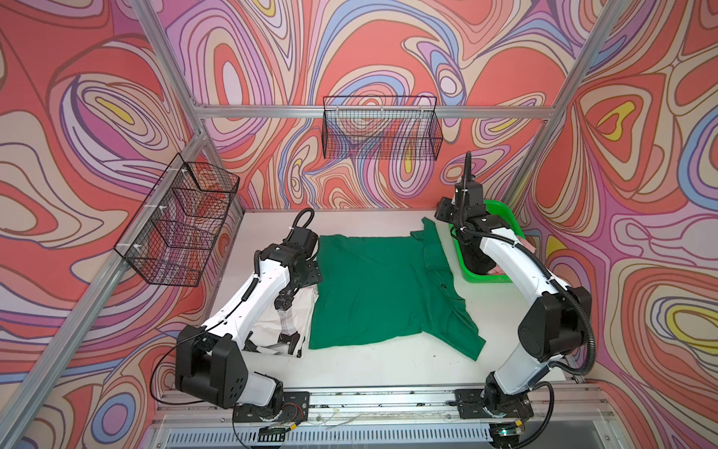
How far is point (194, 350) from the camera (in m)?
0.448
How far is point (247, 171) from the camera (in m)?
1.117
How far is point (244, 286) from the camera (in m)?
0.506
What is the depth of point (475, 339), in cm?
86.2
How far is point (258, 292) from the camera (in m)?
0.497
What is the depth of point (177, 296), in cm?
84.5
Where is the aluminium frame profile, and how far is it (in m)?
(199, 126), 0.938 m
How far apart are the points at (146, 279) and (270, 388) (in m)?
0.411
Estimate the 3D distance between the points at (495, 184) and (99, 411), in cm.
142.4
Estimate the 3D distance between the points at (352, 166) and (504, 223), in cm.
67.2
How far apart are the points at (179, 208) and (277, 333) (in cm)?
47.4
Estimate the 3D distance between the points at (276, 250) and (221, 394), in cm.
27.3
